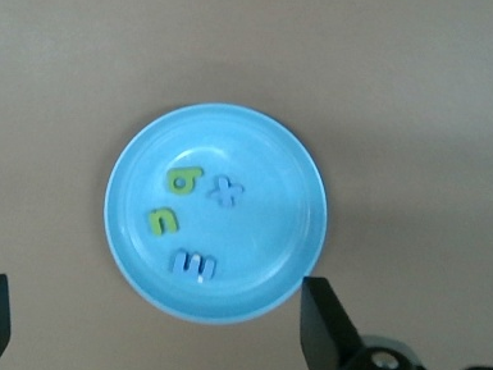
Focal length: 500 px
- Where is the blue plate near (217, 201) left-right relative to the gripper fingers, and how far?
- It comes to 3.9 centimetres to the right.
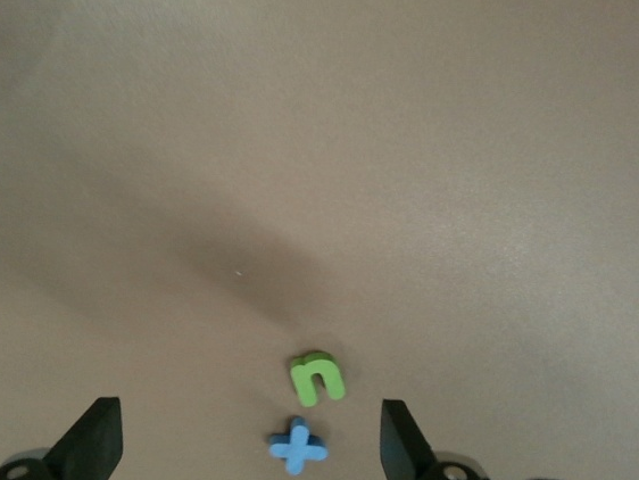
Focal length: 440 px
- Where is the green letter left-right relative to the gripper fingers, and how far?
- It comes to 3.0 centimetres to the right.
